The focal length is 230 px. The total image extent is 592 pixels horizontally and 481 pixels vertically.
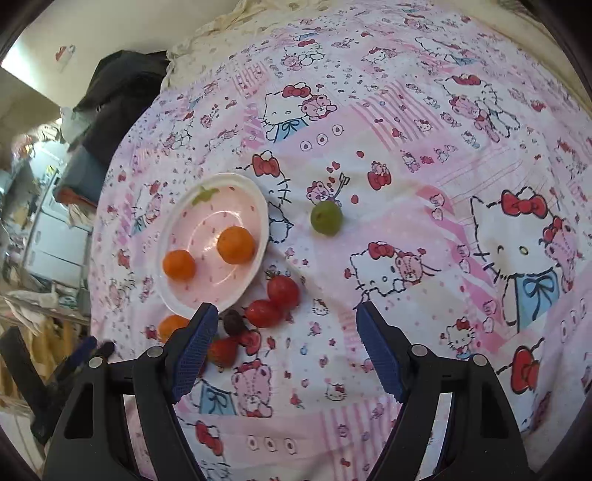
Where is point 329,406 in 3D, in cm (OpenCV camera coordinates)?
(3.5, 13.2, 15.2)

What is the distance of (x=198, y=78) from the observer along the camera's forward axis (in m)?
0.618

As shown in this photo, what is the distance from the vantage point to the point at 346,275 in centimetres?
19.1

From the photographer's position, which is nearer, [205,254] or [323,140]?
[323,140]

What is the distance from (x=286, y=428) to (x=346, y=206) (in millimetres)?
222

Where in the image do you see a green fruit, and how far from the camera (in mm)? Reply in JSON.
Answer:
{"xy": [326, 218], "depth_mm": 213}

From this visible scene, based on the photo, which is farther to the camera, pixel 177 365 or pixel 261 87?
pixel 261 87

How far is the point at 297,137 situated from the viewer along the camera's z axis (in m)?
0.270

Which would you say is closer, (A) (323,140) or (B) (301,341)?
(B) (301,341)

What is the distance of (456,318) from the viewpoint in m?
0.136

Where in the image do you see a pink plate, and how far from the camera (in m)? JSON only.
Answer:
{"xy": [255, 192], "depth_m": 0.266}

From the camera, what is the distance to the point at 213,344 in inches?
8.47

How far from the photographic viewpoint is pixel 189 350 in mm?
77

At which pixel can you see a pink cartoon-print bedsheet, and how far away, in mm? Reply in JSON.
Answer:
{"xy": [388, 155], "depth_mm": 207}

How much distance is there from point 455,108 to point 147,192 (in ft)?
1.797

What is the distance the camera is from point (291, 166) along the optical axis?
10.30 inches

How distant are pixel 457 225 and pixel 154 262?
38.1 cm

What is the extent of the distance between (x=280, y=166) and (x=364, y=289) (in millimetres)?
175

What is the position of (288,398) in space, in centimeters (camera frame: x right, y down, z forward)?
(0.1, 13.2, 16.7)

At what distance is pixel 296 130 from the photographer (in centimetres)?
27.6
